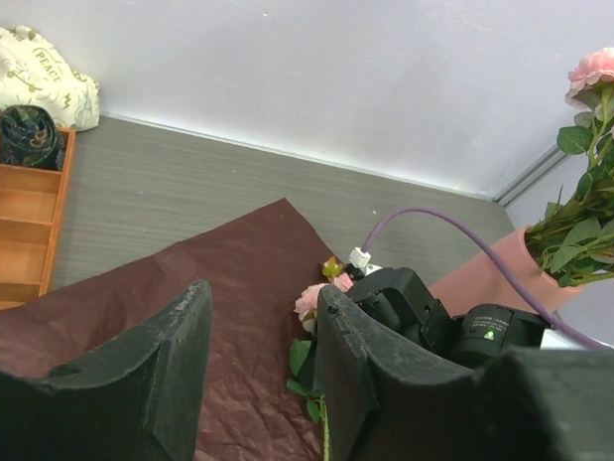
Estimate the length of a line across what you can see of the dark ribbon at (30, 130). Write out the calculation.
True span: about 8.2 cm
Edges: (27, 166), (33, 106)
Span in the image = sqrt((33 - 27)^2 + (166 - 106)^2) = 60 px
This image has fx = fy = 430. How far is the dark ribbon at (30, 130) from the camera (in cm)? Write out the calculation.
Distance = focal length * true span / span in the image = 430 * 8.2 / 60 = 58.8 cm
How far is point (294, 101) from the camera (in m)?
0.762
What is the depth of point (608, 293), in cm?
79.5
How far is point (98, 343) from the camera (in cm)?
47.8
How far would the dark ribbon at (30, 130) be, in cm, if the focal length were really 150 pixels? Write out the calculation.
Distance = focal length * true span / span in the image = 150 * 8.2 / 60 = 20.5 cm
